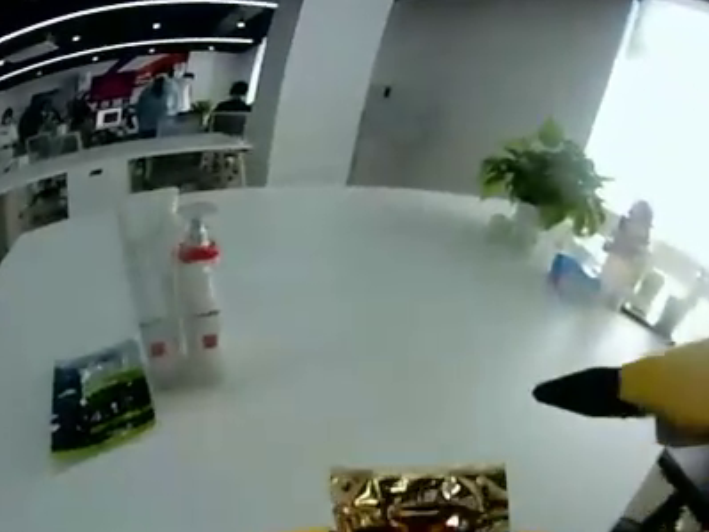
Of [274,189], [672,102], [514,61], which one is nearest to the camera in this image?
[274,189]

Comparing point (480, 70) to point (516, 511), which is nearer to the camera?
point (516, 511)

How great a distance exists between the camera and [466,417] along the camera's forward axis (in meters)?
0.350

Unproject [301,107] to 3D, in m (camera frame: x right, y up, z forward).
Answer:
(-0.419, 1.159, 2.551)

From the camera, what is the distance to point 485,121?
256.8 cm

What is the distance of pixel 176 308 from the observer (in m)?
0.325

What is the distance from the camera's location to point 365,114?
3.520m

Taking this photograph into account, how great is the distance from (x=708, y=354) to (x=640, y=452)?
39.7cm

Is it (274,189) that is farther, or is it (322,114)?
(322,114)

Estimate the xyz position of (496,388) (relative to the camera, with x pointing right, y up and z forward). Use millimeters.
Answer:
(166, -141, 400)

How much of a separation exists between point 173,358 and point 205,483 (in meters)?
0.128

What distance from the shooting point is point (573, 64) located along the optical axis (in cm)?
199.7

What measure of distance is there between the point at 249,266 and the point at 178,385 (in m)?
0.294

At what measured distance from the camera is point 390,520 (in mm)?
100

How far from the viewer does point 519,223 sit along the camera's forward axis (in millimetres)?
948

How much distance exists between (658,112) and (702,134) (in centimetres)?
30.5

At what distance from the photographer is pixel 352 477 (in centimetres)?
11.2

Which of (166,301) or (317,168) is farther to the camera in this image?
(317,168)

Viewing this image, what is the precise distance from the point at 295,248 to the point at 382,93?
308.6 cm

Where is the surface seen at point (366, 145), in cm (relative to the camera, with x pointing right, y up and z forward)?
(7.9, 118.3, 354.0)

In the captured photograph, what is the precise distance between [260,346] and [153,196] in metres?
0.210

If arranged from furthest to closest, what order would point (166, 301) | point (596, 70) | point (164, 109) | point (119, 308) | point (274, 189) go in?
point (164, 109), point (596, 70), point (274, 189), point (119, 308), point (166, 301)

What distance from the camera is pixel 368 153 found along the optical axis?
3.533 metres
